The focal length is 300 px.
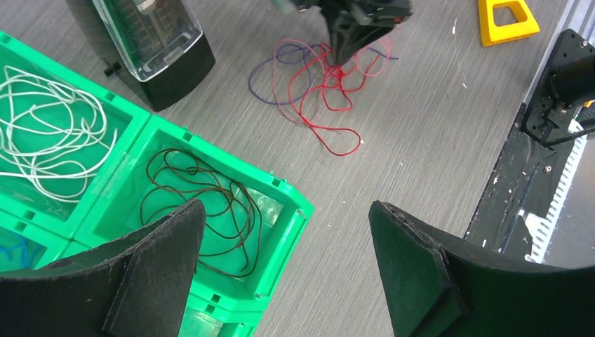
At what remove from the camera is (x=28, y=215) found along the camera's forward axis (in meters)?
0.233

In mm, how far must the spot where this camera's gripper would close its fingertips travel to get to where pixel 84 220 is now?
192

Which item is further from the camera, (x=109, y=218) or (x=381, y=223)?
(x=109, y=218)

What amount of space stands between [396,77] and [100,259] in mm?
410

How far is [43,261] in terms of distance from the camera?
231 mm

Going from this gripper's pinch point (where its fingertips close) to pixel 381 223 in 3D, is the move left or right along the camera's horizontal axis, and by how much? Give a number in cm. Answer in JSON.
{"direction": "right", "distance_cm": 3.9}

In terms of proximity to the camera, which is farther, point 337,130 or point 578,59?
point 578,59

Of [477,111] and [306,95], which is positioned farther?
[477,111]

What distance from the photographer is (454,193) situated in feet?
1.353

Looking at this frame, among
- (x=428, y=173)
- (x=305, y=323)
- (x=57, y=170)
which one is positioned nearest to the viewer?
(x=57, y=170)

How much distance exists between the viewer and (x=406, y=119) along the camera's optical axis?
0.408 meters

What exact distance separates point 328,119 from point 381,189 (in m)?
0.112

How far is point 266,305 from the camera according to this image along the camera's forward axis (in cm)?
30.7

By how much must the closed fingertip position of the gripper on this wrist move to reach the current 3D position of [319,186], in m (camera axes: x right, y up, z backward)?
(0.030, -0.003, -0.221)

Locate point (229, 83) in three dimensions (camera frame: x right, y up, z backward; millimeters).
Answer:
(-80, 101, -359)

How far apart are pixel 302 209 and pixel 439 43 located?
12.67 inches

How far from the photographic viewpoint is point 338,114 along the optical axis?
1.267 feet

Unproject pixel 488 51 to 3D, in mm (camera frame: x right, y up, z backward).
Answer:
(288, 177, -453)

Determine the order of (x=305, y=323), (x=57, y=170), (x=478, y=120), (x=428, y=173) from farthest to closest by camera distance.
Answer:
(x=478, y=120), (x=428, y=173), (x=305, y=323), (x=57, y=170)

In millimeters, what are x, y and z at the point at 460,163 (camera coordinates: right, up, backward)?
(227, 8, -420)

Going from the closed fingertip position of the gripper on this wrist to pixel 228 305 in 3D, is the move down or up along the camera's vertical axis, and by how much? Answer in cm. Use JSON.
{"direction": "down", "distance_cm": 9.8}

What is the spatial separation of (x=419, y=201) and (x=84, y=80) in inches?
15.32

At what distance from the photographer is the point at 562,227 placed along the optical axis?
44.5 centimetres

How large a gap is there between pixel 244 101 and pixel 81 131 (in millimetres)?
174

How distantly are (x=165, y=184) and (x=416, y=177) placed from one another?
31.0 centimetres

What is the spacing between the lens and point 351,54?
0.346 meters

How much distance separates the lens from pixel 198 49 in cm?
30.5
